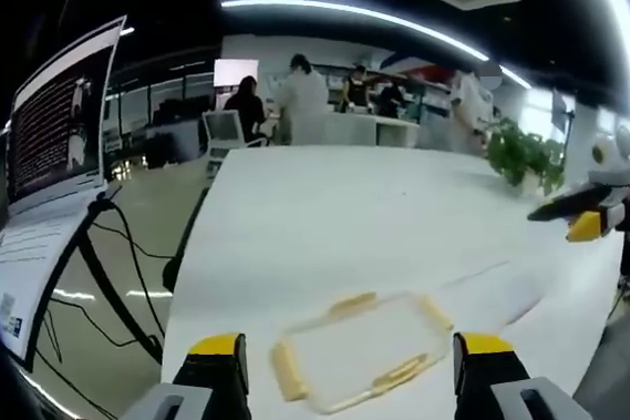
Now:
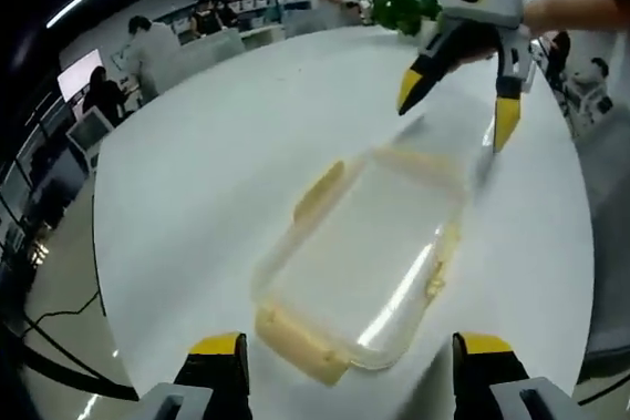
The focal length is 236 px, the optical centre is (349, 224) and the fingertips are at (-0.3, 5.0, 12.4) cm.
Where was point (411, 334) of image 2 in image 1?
[352, 404]
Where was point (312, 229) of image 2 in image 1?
[335, 321]
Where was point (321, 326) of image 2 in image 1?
[306, 370]
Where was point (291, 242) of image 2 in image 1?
[319, 321]
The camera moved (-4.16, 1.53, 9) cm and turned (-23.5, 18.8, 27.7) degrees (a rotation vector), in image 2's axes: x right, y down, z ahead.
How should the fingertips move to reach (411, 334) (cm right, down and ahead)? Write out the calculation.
In image 1: (352, 404)
Lens distortion: too large to triangulate
Estimated depth ~ 12.9 cm
Right of the camera ~ 3.8 cm
Down from the camera ~ 6.7 cm
From the fingertips = (right, down, depth) - fingertips = (3.8, 6.7, 12.9) - (-0.3, 5.0, 12.4) = (4.1, 1.7, 0.5) cm
Would closing now pinch that exact spot? maybe
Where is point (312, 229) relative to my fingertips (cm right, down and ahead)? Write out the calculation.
In image 1: (335, 321)
Lens distortion: too large to triangulate
Estimated depth ~ 17.8 cm
Right of the camera = (x - centre x) * depth / focal length = (312 - 349) * 17.8 / 236 = -2.8 cm
Down from the camera = (y - centre y) * depth / focal length = (229 - 224) * 17.8 / 236 = 0.4 cm
From the fingertips = (right, down, depth) - fingertips = (-2.8, 0.4, 17.8) - (-0.3, 5.0, 12.4) = (-2.5, -4.6, 5.4) cm
Would closing now pinch that exact spot? no
